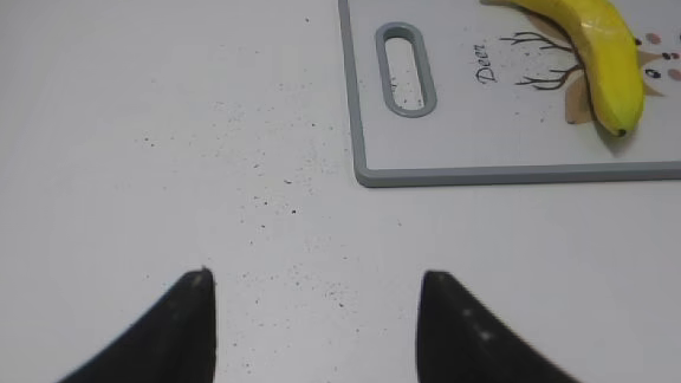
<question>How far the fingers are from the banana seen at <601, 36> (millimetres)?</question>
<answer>405 mm away.</answer>
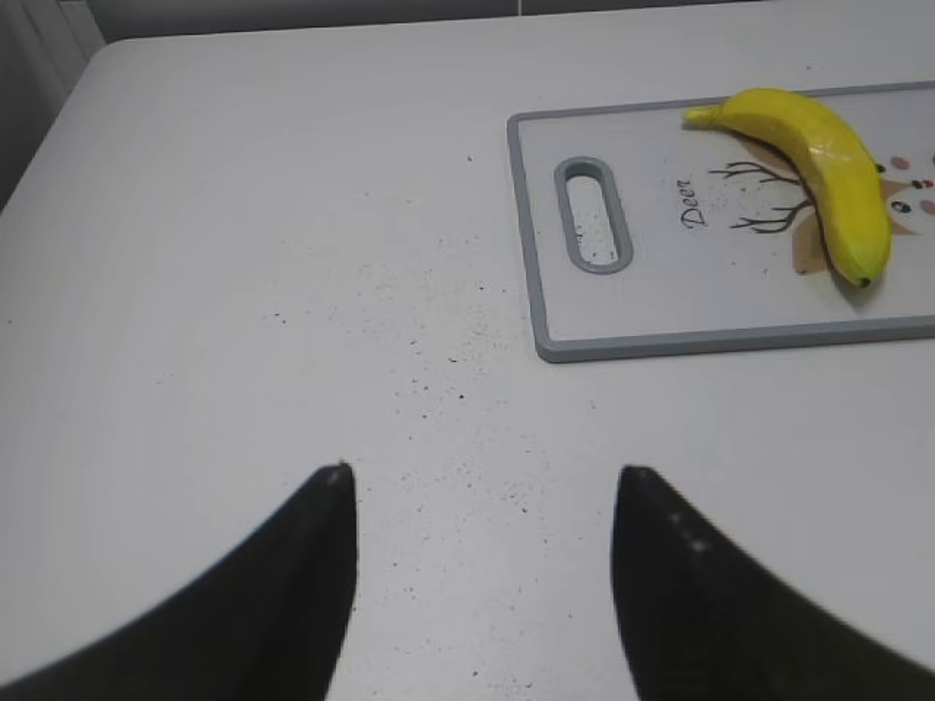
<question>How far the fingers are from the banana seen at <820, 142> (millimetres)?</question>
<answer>418 mm away.</answer>
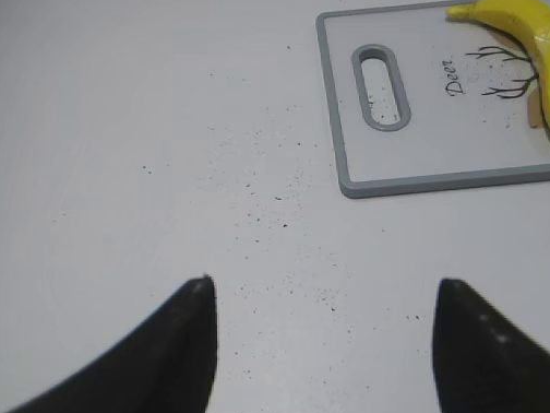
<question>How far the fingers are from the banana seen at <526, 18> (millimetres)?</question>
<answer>429 mm away.</answer>
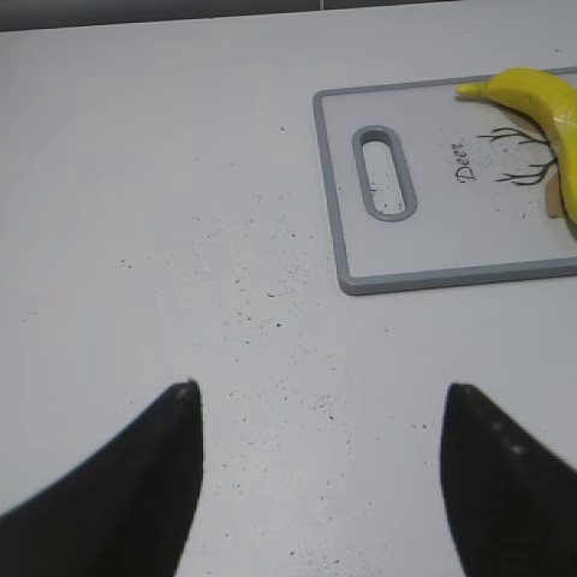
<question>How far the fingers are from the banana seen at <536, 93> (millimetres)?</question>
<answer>434 mm away.</answer>
